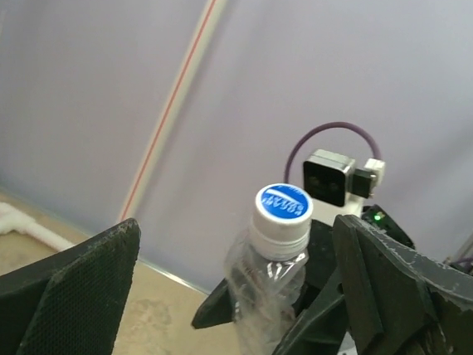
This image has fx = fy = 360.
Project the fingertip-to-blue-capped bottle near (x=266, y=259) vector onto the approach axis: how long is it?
1.5 centimetres.
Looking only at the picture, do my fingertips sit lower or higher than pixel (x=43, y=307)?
Higher.
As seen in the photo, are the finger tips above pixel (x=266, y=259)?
Yes.
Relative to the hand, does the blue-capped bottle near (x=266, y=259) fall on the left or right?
Right.
